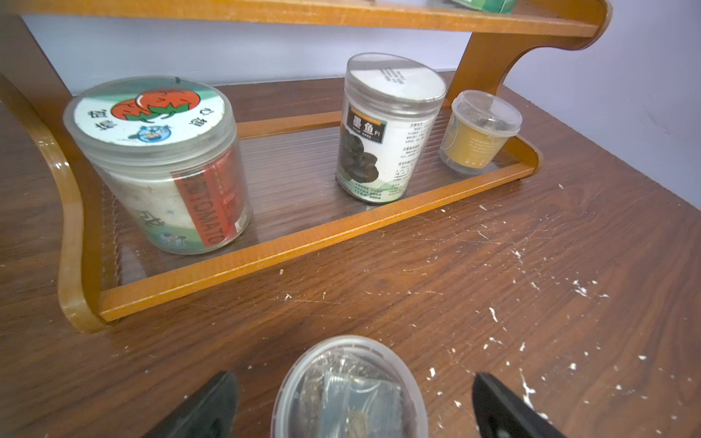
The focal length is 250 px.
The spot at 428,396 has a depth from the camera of 0.177 meters.
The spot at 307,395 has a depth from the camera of 0.111 meters.
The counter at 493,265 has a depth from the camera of 0.258 meters.
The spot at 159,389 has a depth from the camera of 0.155 meters.
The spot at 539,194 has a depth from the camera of 0.348 meters.
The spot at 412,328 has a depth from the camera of 0.205 meters.
